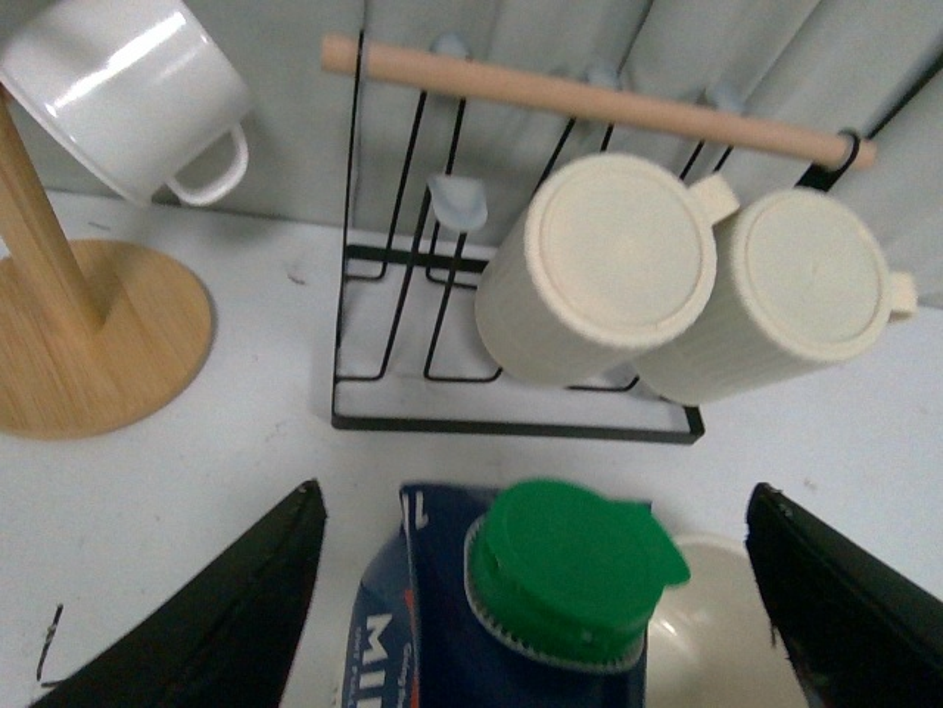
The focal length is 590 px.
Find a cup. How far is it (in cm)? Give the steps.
Location: (123, 80)
Endpoints: (75, 157), (206, 33)
Apparent size = sqrt((206 - 75)**2 + (157 - 33)**2) = 180 px
Physical size ~ 6.5 cm
Depth = focal length * physical size / apparent size = 590 * 6.5 / 180 = 21.3 cm
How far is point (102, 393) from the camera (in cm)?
28.3
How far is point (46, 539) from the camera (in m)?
0.253
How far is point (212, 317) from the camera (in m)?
0.335
